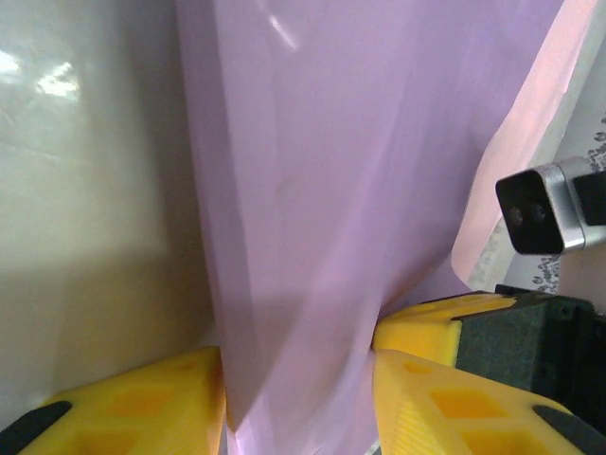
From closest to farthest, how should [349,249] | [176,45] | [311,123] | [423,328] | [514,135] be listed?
1. [176,45]
2. [311,123]
3. [349,249]
4. [423,328]
5. [514,135]

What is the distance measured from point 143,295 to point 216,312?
0.02 metres

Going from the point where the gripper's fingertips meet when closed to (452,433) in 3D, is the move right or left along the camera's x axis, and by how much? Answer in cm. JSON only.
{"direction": "right", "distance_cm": 2.3}

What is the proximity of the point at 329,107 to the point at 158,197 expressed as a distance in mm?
52

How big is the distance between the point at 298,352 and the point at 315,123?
0.07 meters

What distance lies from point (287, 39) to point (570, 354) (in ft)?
0.54

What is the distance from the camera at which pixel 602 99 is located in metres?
0.54

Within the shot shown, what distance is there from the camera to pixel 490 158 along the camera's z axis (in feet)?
0.81

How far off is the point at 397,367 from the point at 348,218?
0.05m

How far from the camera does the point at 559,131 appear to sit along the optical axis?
0.49m

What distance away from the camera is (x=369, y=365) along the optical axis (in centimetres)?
17.2

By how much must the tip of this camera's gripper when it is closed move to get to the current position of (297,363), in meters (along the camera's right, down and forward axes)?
(0.000, 0.011, 0.032)

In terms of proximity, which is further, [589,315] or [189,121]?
[589,315]

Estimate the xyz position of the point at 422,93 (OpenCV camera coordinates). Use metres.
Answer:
(0.045, -0.049, 0.133)

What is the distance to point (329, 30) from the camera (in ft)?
0.29

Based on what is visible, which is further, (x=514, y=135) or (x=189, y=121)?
(x=514, y=135)

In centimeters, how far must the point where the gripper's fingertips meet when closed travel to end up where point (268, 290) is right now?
2.2

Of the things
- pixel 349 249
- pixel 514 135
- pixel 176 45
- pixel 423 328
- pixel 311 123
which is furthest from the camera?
pixel 514 135

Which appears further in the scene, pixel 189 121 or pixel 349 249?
pixel 349 249

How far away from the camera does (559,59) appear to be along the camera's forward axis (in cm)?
30.9

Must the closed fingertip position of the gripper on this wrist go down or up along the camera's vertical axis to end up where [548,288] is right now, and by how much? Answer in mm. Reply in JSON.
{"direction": "down", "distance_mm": 61}

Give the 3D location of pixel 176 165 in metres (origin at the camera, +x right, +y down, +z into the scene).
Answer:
(-0.023, -0.012, 0.070)

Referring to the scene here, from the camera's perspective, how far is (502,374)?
5.75 inches

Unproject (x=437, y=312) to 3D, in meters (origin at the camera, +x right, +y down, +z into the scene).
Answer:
(0.064, 0.037, 0.168)

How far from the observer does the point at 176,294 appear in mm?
81

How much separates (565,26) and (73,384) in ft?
1.24

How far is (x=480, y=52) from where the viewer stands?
0.17 metres
